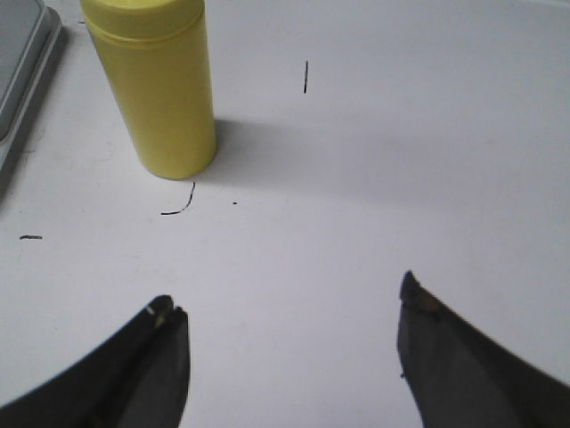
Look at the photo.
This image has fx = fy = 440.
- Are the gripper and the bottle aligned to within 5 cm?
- no
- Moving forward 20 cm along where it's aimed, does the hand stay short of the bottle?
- no
